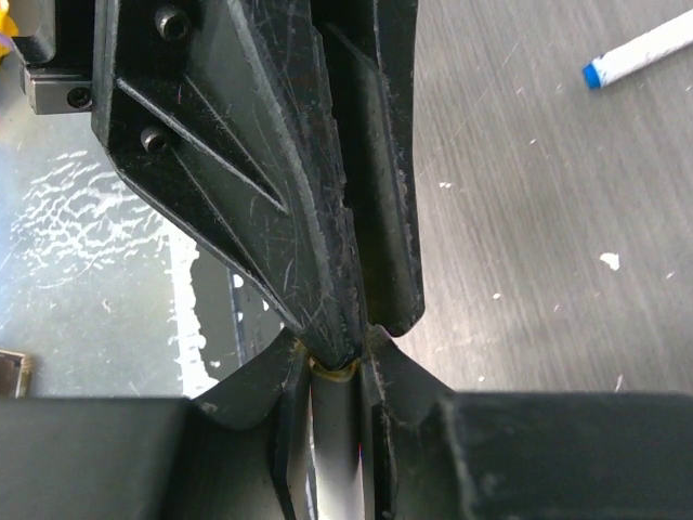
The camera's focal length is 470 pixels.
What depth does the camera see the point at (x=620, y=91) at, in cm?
Somewhere near 26.0 cm.
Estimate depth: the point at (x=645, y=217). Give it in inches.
Somewhere near 9.7 in.
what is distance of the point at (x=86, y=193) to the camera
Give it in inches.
Somewhere near 19.7 in.
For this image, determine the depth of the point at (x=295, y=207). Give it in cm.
Roughly 9.5 cm from the viewpoint.
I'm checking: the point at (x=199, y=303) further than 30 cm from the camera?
Yes
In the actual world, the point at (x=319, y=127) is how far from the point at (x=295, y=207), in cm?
approx 1.7 cm
